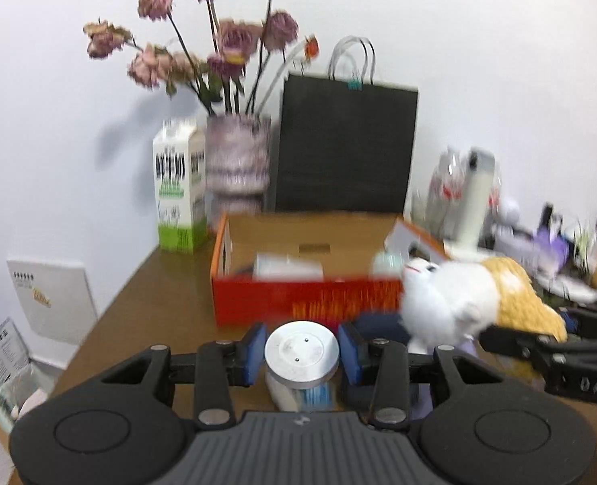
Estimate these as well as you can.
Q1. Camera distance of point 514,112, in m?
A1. Looks like 0.592 m.

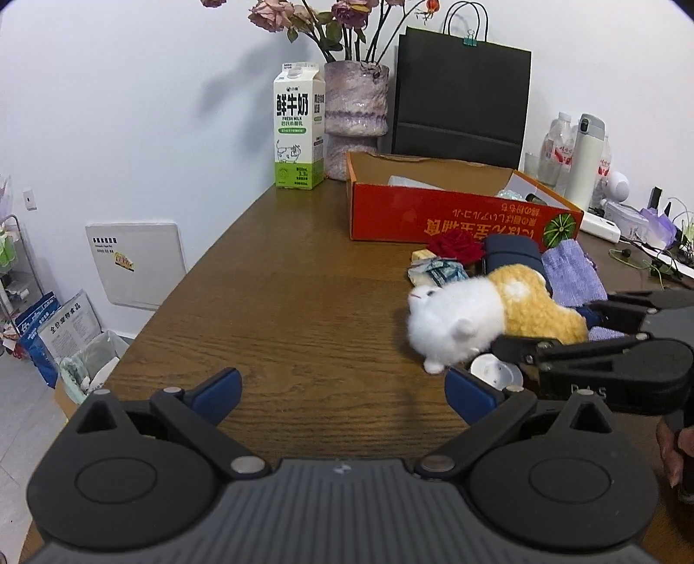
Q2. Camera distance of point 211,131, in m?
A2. Looks like 0.679 m.

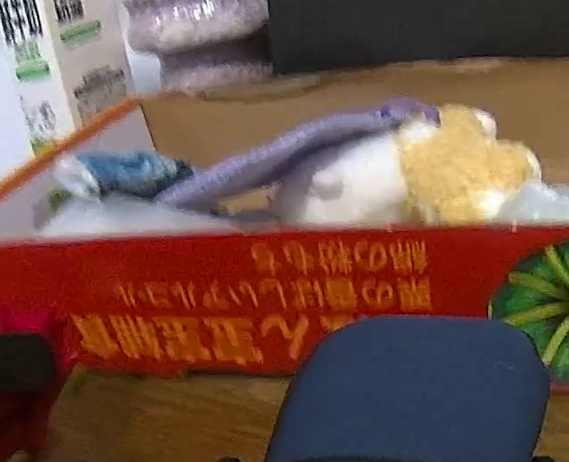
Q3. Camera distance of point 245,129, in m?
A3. Looks like 0.459 m.

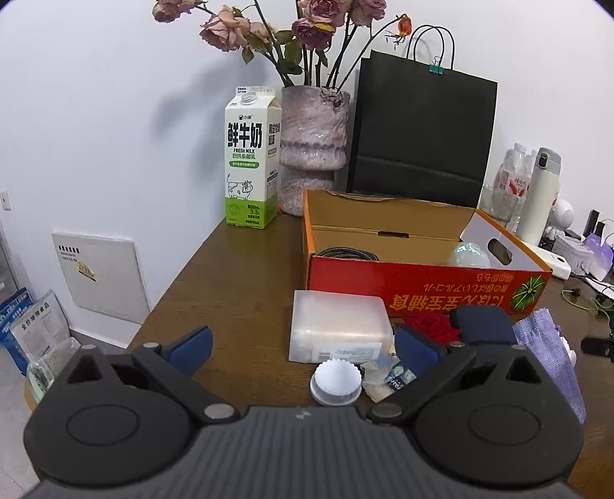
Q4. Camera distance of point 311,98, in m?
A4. Looks like 0.419 m.

